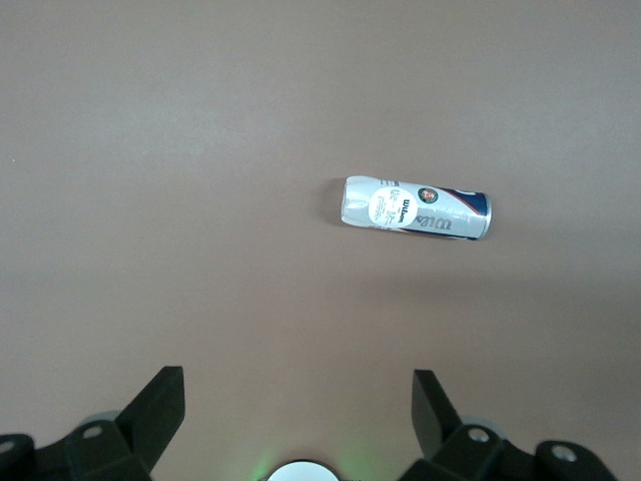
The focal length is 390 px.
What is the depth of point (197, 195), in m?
0.625
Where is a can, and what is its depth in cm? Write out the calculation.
Pixel: (375, 202)
Endpoints: (344, 198), (489, 219)
Size in the image = √((489 - 344)² + (219 - 198)²) = 147 px
True size ≈ 21.4 cm
Depth = focal length · true size / size in the image = 390 · 21.4 / 147 = 56.8 cm
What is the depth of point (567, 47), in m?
0.584
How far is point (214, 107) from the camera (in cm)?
60.0
